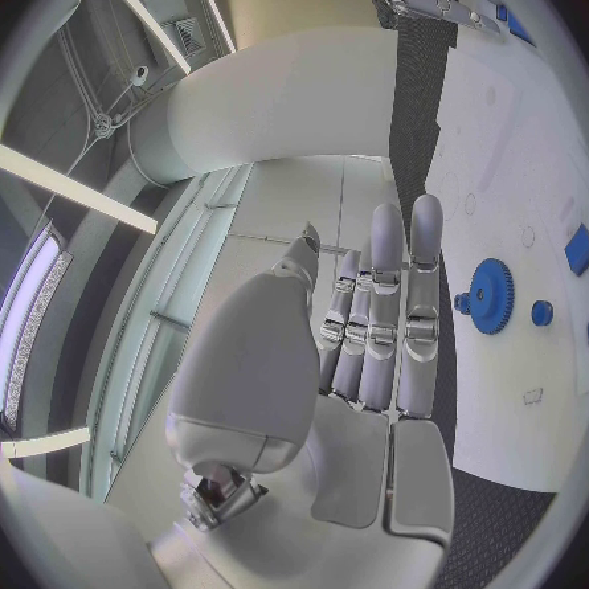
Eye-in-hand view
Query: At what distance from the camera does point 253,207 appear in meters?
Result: Maybe 1.49 meters.
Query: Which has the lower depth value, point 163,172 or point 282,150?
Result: point 282,150
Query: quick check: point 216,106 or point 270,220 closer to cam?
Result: Looks like point 216,106.
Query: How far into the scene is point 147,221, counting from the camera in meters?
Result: Its depth is about 1.02 meters.
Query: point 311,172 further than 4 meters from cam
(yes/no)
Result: no
